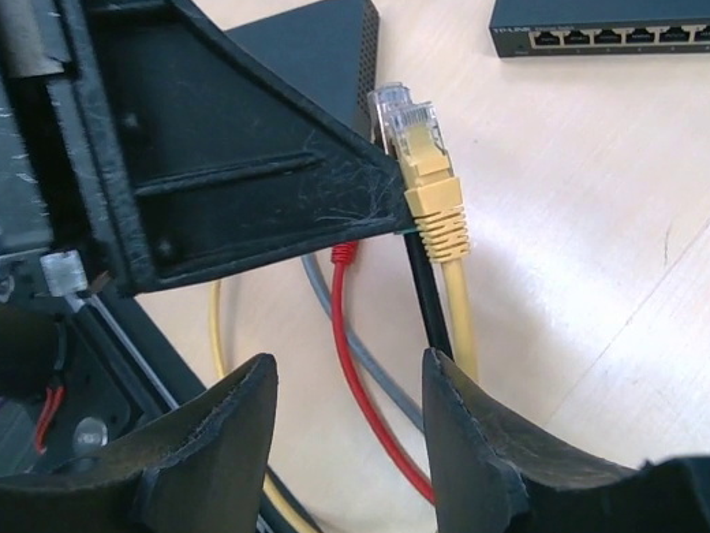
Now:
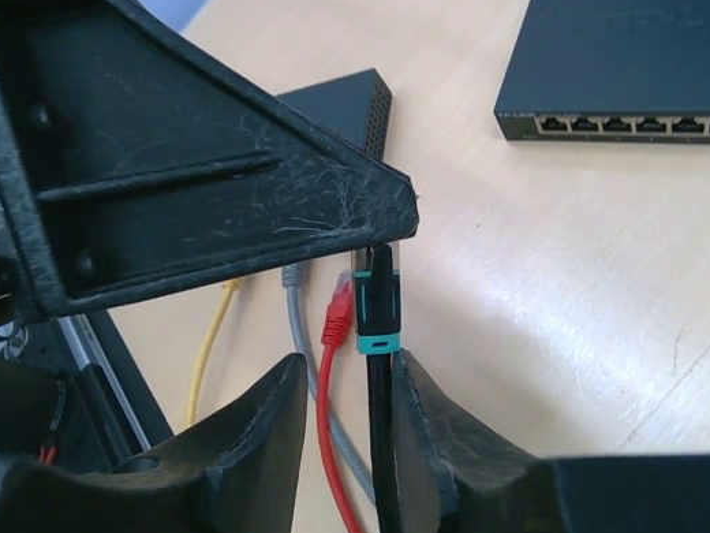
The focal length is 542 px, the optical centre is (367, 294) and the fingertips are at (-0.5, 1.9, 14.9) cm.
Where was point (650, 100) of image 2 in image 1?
[642, 9]
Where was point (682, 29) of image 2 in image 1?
out of view
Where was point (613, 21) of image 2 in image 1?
out of view
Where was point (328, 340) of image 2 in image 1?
[338, 259]
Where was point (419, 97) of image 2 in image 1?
[409, 15]
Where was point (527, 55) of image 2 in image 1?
out of view
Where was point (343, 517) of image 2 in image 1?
[367, 415]
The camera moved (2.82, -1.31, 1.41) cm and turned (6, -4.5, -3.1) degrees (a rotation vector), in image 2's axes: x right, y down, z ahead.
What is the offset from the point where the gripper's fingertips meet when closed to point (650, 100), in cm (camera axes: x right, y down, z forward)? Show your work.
Match in image 1: (642, 9)
Lens distortion: small
With the camera's turn undone = (642, 9) rotated by (-6, 4.5, 3.1) degrees = (697, 83)
Shift in x = 697 - 650 = 47 px
Pixels from centre = 697 - 367 = 330 px
Depth = (focal length * move right - pixels from centre * move ahead) / shift = (542 * 2.82 - 330 * 1.41) / 47 = (1528.44 - 465.3) / 47 = 1063.14 / 47 = 22.6 cm
Right of the camera ~ 12.0 cm
Down from the camera ~ -8.2 cm
Offset = (right, down, depth) - fingertips = (12.0, -8.2, 22.6) - (-0.5, 1.9, 14.9) = (12.5, -10.1, 7.7) cm
Between the fingers? no
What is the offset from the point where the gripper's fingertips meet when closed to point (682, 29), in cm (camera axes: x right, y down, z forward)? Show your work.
Match in image 1: out of view, so can't triangulate
Depth ~ 23.5 cm
Right of the camera ~ 13.9 cm
Down from the camera ~ -11.7 cm
Offset = (right, down, depth) - fingertips = (13.9, -11.7, 23.5) - (-0.5, 1.9, 14.9) = (14.4, -13.6, 8.6) cm
Between the fingers? no
